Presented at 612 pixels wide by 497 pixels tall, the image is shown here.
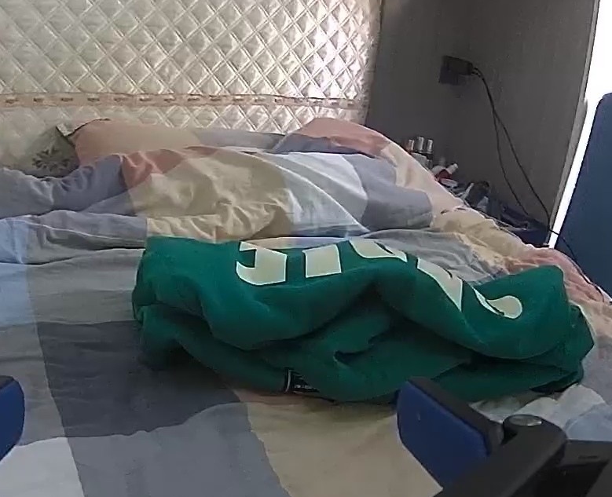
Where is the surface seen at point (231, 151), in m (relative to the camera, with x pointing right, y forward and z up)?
(-0.120, 0.948, 0.158)

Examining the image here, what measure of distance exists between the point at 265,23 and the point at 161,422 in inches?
41.00

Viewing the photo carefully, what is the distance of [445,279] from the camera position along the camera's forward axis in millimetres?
624

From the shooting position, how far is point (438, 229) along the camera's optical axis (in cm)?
108.1

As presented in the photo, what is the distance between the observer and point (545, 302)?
592 millimetres

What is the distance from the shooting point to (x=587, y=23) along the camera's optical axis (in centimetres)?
138.2

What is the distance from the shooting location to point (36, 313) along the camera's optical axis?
59.7cm

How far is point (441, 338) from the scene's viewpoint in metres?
0.57

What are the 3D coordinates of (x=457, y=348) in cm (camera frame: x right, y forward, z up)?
(15.4, 57.1, -9.8)

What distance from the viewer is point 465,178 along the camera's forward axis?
173.2 cm

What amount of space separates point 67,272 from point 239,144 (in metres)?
0.55

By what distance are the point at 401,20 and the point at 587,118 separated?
591 millimetres

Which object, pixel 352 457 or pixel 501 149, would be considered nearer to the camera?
pixel 352 457

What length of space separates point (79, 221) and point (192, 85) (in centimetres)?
56.4

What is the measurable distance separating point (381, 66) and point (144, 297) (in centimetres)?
120.0

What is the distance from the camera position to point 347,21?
4.640 feet

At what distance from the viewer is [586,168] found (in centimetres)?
146.7

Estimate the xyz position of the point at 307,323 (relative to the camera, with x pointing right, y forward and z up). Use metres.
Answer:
(0.002, 0.529, -0.067)

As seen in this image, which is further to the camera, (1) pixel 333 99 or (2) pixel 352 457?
(1) pixel 333 99

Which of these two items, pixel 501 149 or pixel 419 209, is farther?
pixel 501 149

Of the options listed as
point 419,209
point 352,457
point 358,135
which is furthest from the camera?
point 358,135

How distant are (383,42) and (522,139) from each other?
49.0 centimetres

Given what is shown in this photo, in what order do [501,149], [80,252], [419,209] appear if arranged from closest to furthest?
[80,252] → [419,209] → [501,149]
